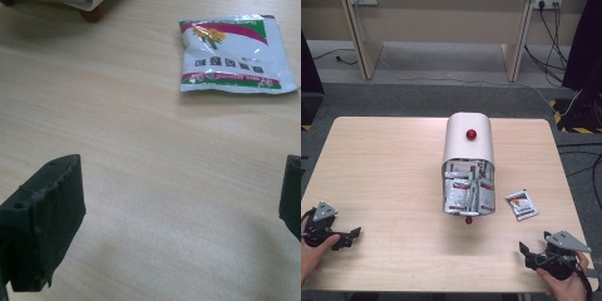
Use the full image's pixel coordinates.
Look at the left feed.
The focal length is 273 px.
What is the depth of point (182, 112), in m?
0.15
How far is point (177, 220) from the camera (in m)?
0.12
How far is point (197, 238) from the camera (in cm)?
11.2
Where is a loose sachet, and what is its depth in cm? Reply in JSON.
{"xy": [232, 54], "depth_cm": 17.0}
